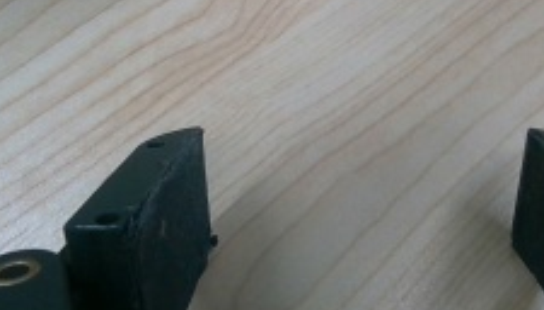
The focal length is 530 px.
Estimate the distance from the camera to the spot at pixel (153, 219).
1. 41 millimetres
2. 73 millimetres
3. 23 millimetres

2

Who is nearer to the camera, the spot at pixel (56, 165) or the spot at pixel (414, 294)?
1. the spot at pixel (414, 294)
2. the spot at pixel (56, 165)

1

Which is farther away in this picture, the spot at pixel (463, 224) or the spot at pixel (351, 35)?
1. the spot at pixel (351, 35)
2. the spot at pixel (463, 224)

1

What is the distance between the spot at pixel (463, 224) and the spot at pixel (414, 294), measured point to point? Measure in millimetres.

18 millimetres.

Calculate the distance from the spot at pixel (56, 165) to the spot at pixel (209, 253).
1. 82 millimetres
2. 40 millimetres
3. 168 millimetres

2

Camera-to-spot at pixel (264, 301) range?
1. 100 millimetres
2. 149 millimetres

1

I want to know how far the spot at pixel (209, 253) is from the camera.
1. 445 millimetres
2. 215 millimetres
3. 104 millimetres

3

